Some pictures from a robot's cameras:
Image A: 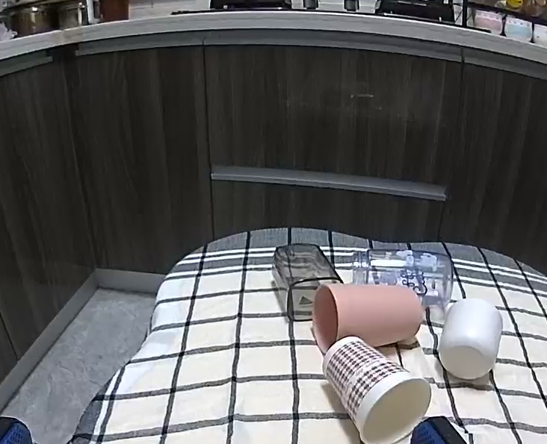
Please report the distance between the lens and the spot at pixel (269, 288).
Depth: 58.1 centimetres.
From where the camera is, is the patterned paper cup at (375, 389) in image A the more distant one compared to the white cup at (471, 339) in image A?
no
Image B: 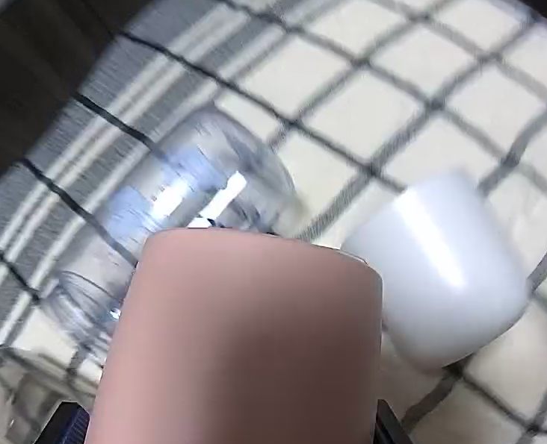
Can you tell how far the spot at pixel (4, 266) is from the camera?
27.2 centimetres from the camera.
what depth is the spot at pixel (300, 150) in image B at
25.8 centimetres or so.
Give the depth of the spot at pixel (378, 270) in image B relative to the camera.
Looks like 17.4 centimetres.
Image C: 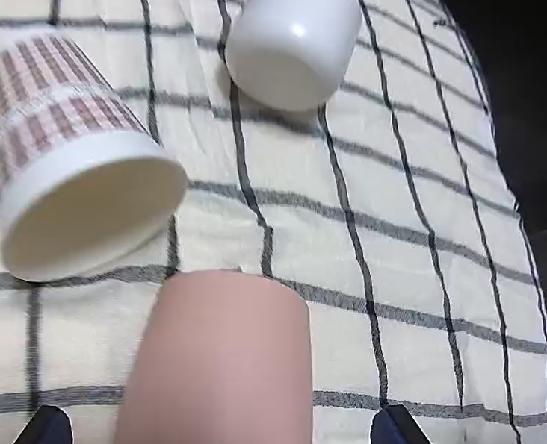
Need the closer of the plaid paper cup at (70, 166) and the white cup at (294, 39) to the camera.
The plaid paper cup, it seems.
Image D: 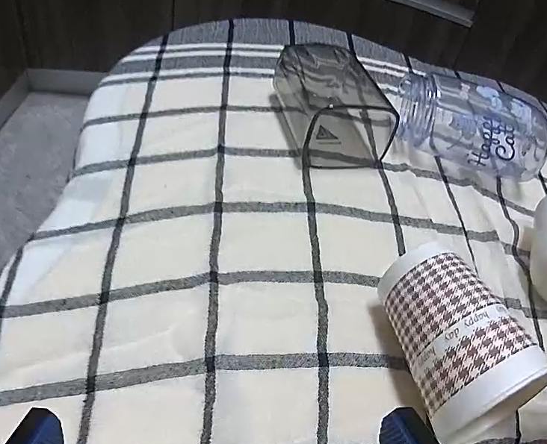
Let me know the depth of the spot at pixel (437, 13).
Depth: 80.2 centimetres.
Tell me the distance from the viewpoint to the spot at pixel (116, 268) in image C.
18.5 centimetres from the camera.
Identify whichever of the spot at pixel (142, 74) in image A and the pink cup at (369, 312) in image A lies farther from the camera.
It would be the spot at pixel (142, 74) in image A.
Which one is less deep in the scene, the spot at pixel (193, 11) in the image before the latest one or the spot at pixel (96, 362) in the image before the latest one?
That's the spot at pixel (96, 362) in the image before the latest one.
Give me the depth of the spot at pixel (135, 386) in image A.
Close to 41.3 centimetres.
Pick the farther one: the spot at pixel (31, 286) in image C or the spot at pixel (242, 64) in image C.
The spot at pixel (242, 64) in image C, it's more distant.
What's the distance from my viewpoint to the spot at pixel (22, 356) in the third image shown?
I'd estimate 15.5 centimetres.
